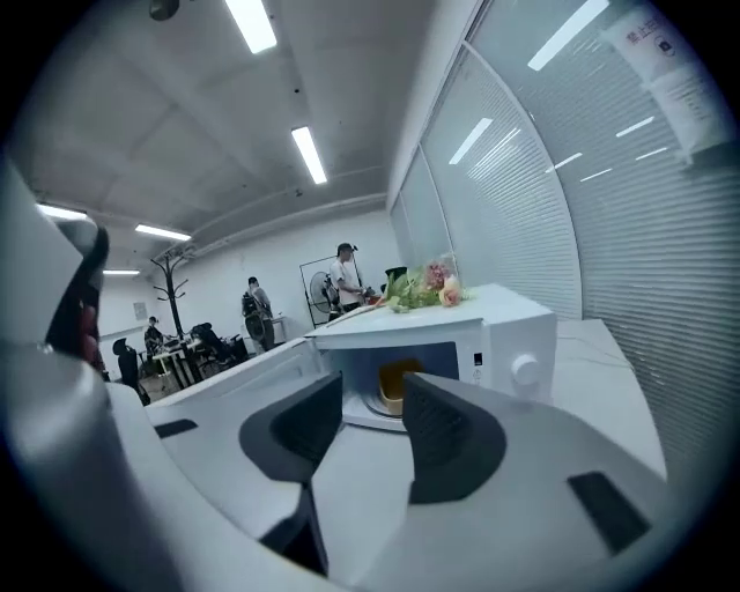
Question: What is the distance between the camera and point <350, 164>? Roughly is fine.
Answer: 358 cm

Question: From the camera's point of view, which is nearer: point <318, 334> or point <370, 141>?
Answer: point <318, 334>

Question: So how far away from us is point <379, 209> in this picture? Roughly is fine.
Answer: 422 cm

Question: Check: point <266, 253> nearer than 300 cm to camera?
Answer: no

